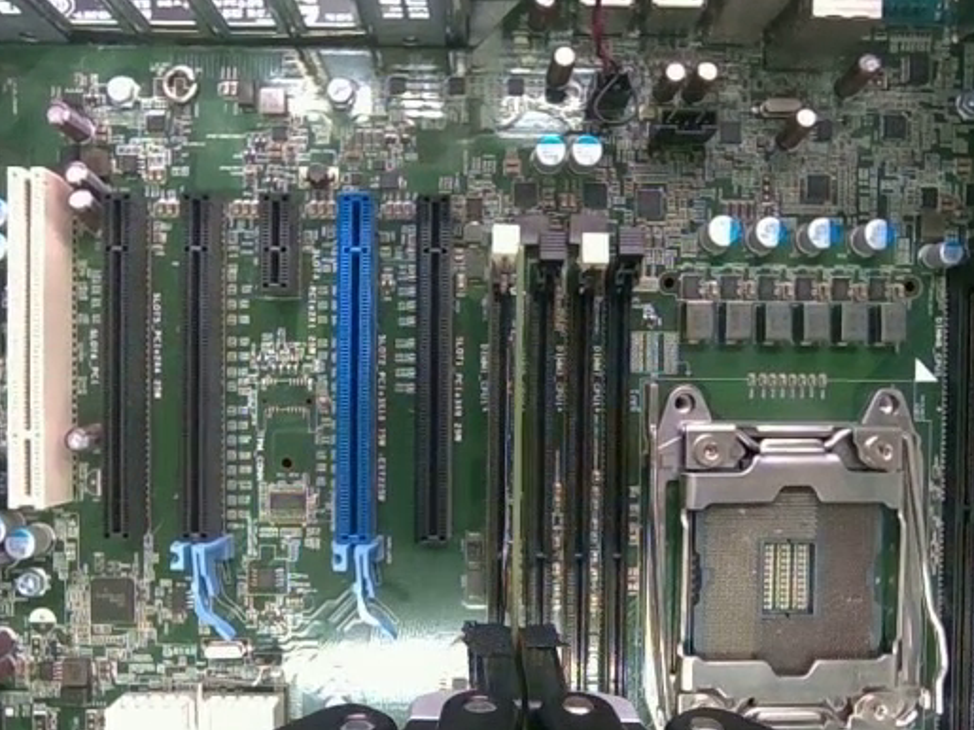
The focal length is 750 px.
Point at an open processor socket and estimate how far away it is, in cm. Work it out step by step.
Location: (795, 560)
Edges: (646, 572), (929, 577)
Size in pixels = √((929 − 646)² + (577 − 572)²) = 283 px
Physical size ≈ 7.7 cm
Depth = focal length × physical size / size in pixels = 750 × 7.7 / 283 = 20.4 cm
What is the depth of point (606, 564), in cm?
20.0
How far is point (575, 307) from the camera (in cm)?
19.8
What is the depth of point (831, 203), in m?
0.20
